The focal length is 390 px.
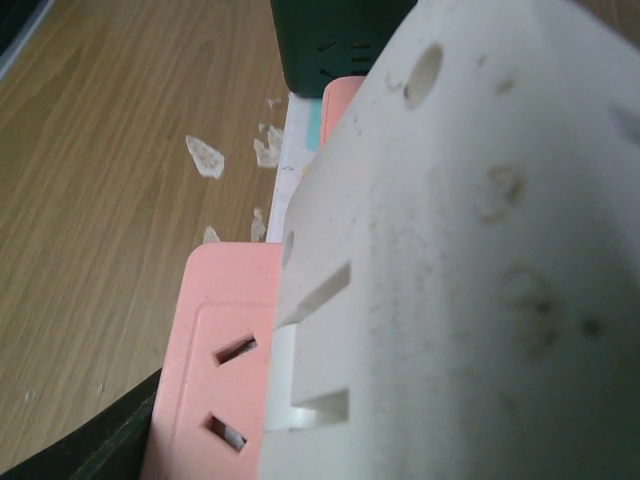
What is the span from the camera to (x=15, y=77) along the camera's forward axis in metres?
0.25

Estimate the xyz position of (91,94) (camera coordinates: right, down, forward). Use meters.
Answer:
(-0.144, -0.092, 0.243)

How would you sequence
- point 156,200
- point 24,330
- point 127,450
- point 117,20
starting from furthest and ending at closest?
point 117,20 > point 156,200 > point 24,330 > point 127,450

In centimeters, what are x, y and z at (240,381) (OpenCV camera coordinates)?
(-1.4, 2.4, 6.7)

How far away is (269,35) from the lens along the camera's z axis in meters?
0.26

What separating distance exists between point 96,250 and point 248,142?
0.09 metres

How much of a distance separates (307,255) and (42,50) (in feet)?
1.02

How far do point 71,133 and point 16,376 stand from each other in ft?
0.45

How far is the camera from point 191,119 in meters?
0.23

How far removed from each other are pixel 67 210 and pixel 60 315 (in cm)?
5.8

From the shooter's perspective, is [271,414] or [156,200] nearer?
[271,414]

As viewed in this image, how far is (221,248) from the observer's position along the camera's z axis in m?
0.08

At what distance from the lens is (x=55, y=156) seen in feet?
0.72

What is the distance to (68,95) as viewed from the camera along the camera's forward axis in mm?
243

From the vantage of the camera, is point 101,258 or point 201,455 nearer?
point 201,455

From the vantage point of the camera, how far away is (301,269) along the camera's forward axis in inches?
2.46

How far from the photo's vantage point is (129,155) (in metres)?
0.22

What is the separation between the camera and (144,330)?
16.6 cm

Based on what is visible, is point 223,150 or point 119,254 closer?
point 119,254

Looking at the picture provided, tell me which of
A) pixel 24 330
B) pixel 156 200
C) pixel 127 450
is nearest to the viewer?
pixel 127 450

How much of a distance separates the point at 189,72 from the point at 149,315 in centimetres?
16.0

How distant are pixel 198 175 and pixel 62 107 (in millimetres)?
110

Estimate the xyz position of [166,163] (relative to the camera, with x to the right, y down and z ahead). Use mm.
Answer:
(-84, -42, 211)
